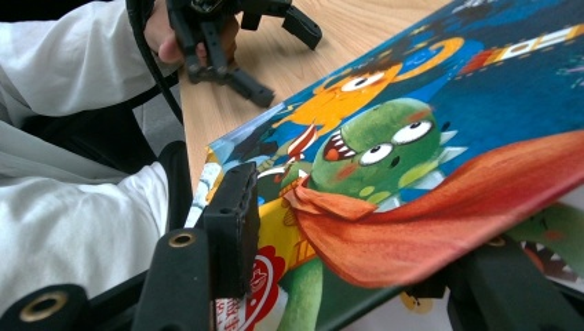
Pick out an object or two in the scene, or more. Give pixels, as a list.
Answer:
- cover (441,130)

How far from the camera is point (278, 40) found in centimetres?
33.5

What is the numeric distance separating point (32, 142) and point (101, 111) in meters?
0.107

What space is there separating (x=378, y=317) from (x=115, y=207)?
0.839ft

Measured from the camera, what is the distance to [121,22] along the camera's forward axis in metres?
0.310

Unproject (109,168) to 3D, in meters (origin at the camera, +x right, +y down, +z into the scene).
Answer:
(-0.276, 0.006, 0.452)

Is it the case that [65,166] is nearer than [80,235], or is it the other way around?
[80,235]

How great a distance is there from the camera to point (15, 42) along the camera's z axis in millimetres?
325

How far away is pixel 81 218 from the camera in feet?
0.819

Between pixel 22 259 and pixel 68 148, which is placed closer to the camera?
pixel 22 259

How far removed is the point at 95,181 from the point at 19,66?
0.159m

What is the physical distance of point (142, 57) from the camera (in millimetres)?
309

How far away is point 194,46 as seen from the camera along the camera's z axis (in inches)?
9.40

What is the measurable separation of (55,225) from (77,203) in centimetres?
3.4

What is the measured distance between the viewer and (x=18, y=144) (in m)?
0.335

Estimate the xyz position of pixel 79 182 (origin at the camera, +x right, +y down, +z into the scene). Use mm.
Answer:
(-282, 23, 395)

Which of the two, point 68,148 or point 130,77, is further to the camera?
point 68,148

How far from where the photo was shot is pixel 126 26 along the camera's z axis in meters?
0.312
